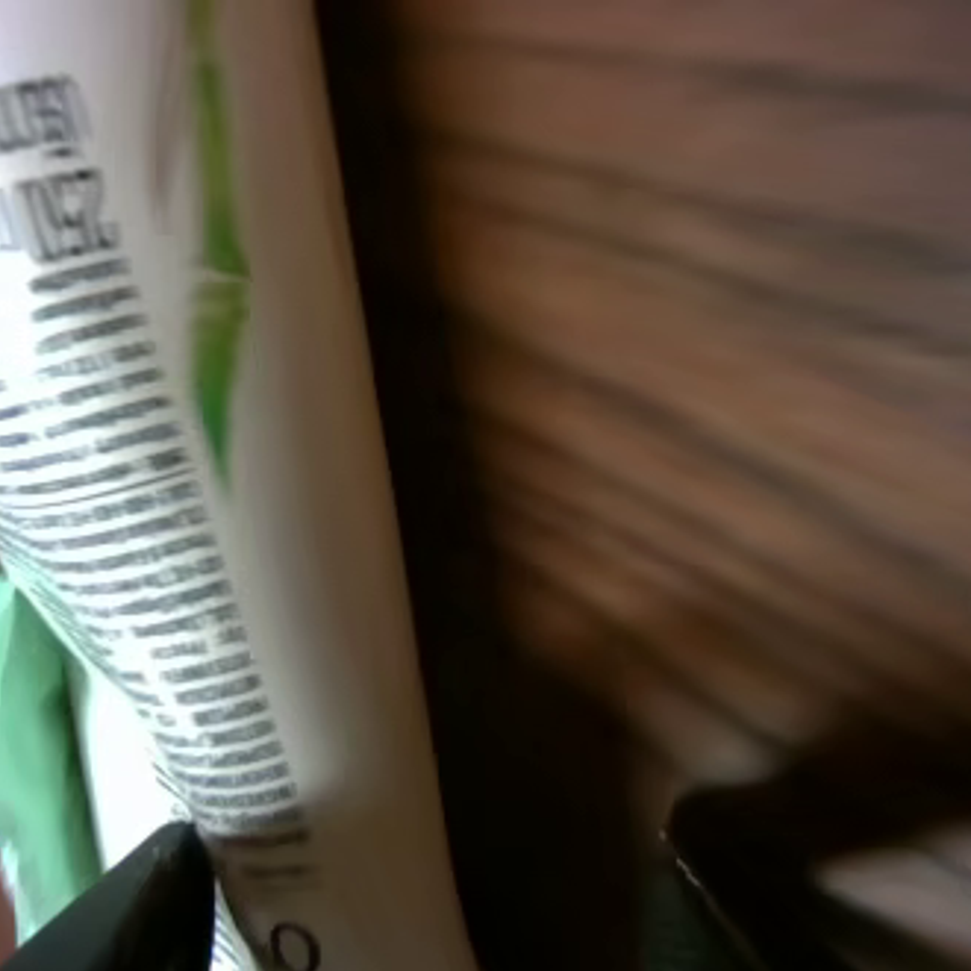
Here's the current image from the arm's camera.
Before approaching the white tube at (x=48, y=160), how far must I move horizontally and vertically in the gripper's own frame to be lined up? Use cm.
Left 2.9 cm / up 6.6 cm.
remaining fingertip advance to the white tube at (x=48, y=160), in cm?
0.7 cm.
